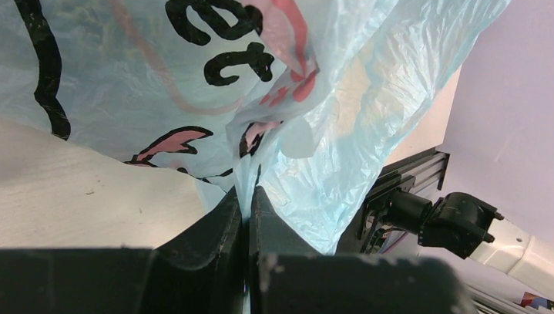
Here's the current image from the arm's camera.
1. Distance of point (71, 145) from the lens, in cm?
18.4
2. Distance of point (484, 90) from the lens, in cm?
72.3
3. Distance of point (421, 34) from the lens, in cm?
20.7
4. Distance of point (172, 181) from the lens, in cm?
24.2
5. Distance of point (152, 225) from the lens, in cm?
24.1
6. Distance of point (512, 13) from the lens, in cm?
66.6
